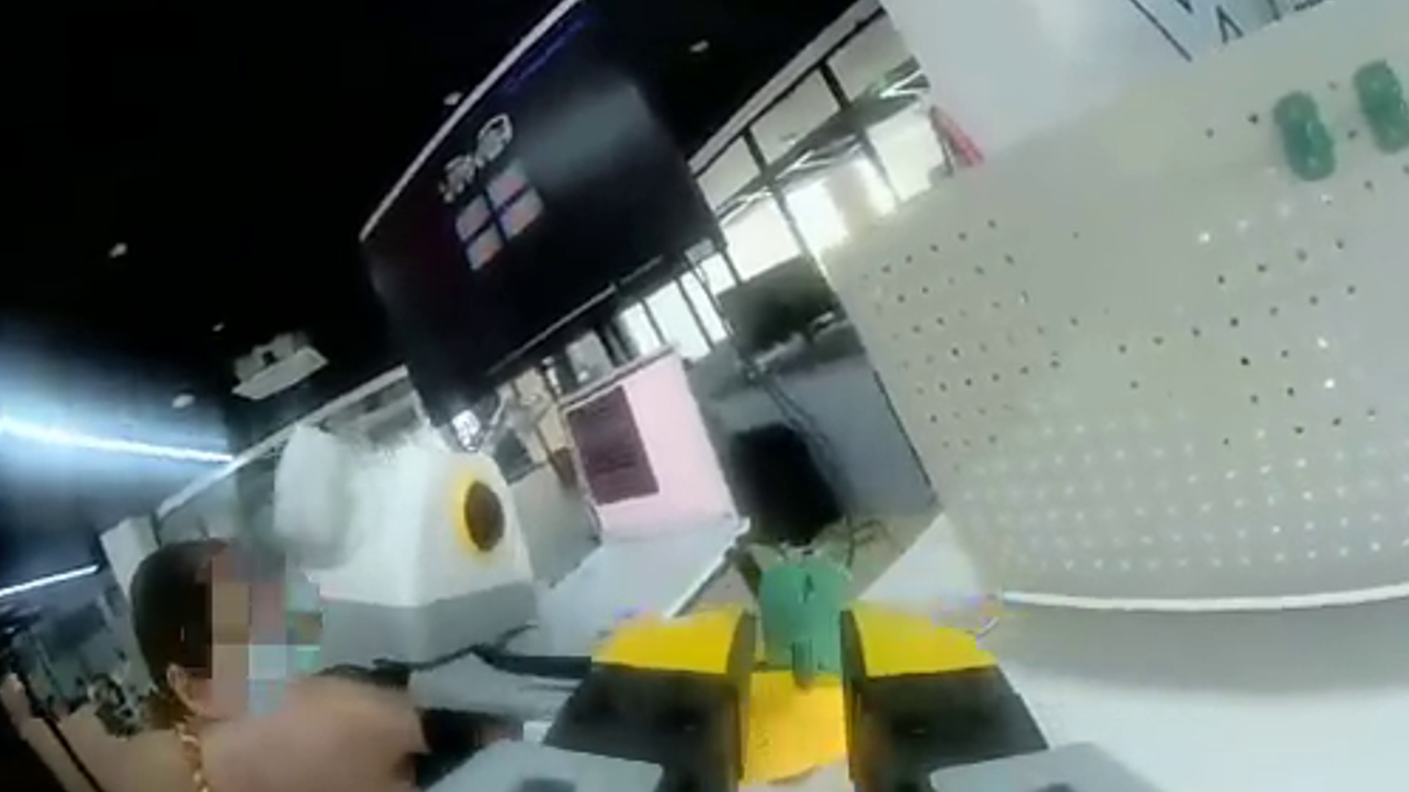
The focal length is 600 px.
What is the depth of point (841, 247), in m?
0.473
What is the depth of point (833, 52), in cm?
395.8
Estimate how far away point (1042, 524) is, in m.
0.434
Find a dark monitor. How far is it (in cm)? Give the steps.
Location: (779, 304)
Opposite edges: (763, 272), (794, 335)
Size in pixels = √((794 − 763)² + (335 − 272)²) = 70 px
Physical size ≈ 38.0 cm
Depth = focal length × physical size / size in pixels = 600 × 38.0 / 70 = 325.7 cm
